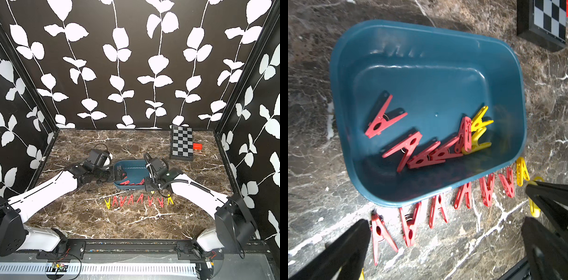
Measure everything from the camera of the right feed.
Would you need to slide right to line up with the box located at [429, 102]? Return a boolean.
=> False
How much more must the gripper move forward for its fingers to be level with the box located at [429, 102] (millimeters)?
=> Approx. 167 millimeters.
